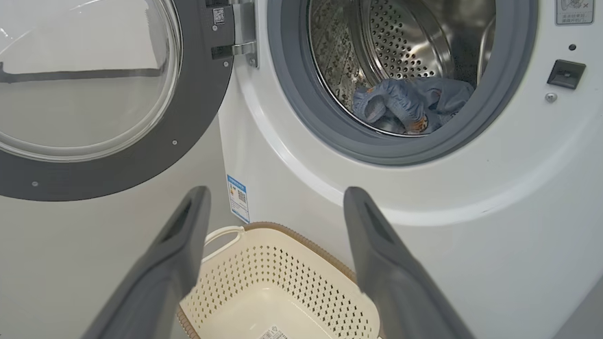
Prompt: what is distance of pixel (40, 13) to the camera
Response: Roughly 30.8 cm.

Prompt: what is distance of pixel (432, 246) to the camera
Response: Roughly 42.2 cm.

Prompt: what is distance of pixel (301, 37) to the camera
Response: Roughly 49.0 cm.

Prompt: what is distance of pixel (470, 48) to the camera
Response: Roughly 61.0 cm.

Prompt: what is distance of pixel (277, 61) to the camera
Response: Roughly 48.0 cm.

